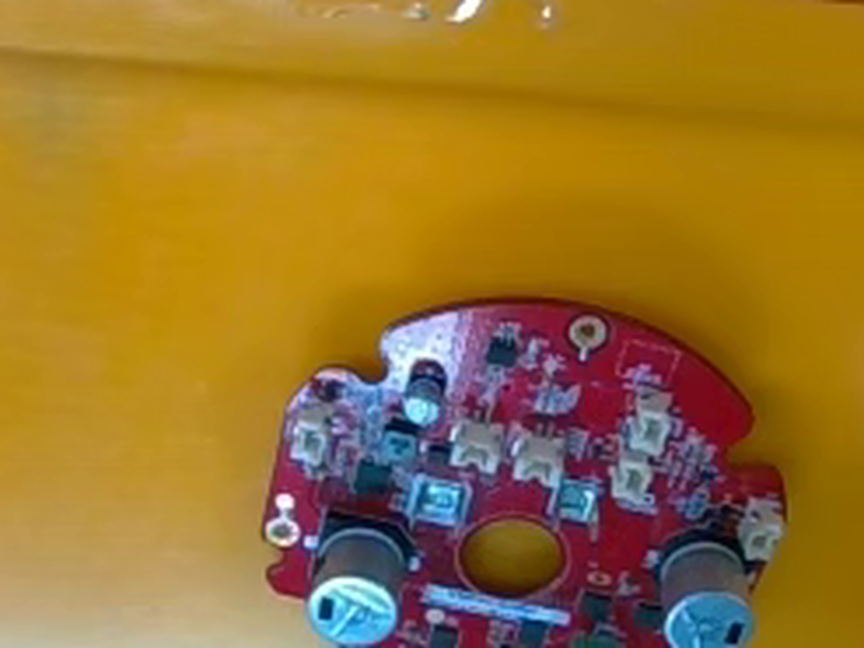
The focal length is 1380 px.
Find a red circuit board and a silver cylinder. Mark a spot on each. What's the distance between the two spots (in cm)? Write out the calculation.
Red circuit board: at (561, 408), depth ≈ 23.8 cm
Silver cylinder: at (704, 604), depth ≈ 24.2 cm
Difference in the image plane ≈ 4.3 cm
Depth difference = 24.2 − 23.8 = 0.4 cm
Straight-line distance = √(difference in the image plane² + depth difference²) = √(4.3² + 0.4²) = 4.3 cm
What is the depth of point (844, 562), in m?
0.268
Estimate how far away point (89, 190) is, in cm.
23.2
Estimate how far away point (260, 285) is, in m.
0.240
